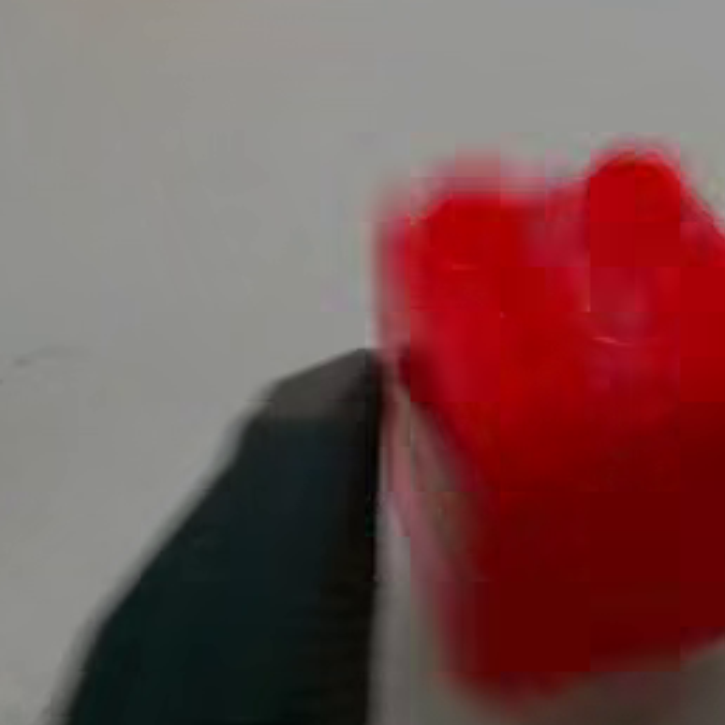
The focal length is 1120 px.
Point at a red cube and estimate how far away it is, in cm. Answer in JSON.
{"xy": [608, 386], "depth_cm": 8.6}
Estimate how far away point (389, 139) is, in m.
0.165
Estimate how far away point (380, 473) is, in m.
0.092
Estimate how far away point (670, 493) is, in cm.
9.1
